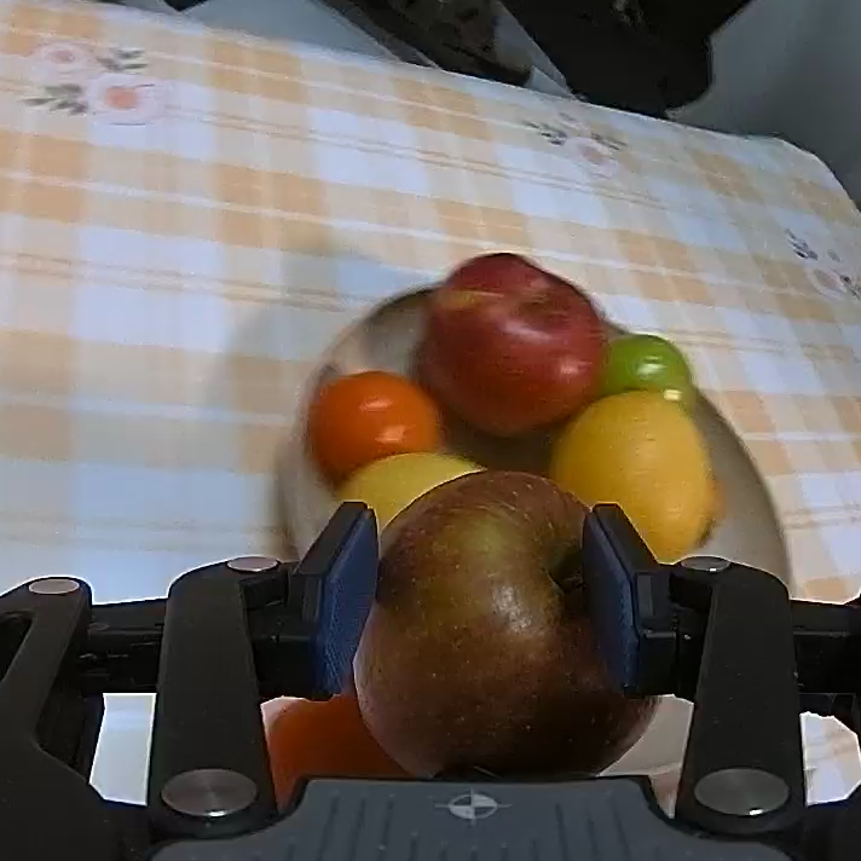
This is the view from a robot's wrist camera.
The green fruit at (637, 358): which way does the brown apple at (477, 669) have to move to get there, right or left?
right
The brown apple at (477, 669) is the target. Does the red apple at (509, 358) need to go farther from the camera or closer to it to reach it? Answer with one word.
closer
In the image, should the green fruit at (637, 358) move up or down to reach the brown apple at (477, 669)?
down
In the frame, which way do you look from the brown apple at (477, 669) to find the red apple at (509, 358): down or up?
up
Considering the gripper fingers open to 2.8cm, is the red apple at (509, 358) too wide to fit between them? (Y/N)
Y
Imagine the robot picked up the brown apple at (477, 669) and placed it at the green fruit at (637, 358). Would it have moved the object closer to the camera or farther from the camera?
farther
